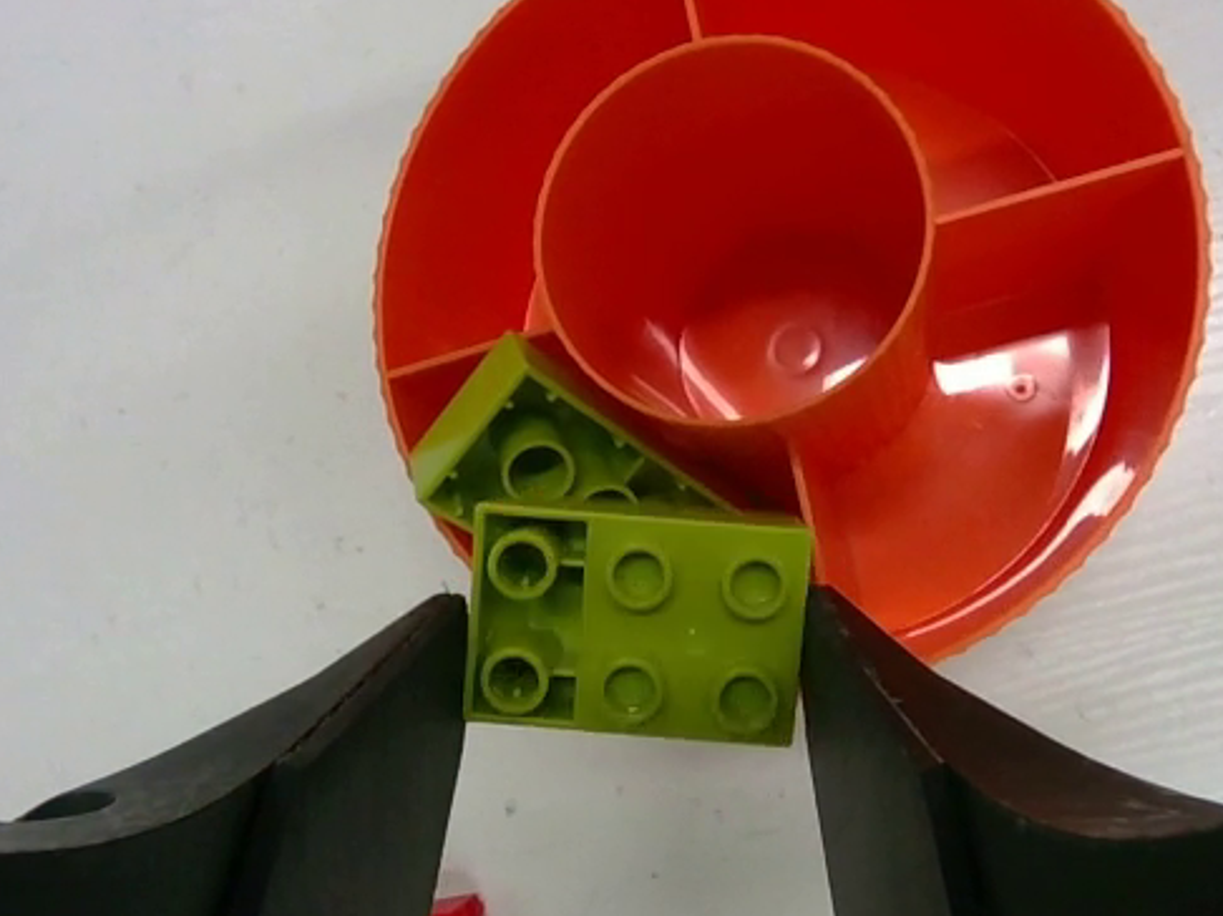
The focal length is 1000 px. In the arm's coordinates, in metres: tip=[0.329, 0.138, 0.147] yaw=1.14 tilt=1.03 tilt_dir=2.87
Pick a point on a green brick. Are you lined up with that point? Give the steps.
Green brick: pixel (632, 620)
Going straight down, the gripper lands at: (634, 611)
Error right in the image ≈ 0.004 m
Error up in the image ≈ -0.001 m
Image right, in the arm's axes = (cos(yaw), sin(yaw)) = (cos(1.14), sin(1.14)) = (0.418, 0.909)
Image up, in the arm's axes = (-sin(yaw), cos(yaw)) = (-0.909, 0.418)
Move = error right · image right + error up · image up = 0.004 · (0.418, 0.909) + (-0.001) · (-0.909, 0.418) = (0.003, 0.003) m
New position = tip + move = (0.329, 0.138) + (0.003, 0.003) = (0.332, 0.141) m
Length of the move = √(0.003² + 0.003²) = 0.004 m
Lined up (within 0.02 m)? 0.004 < 0.02, so yes
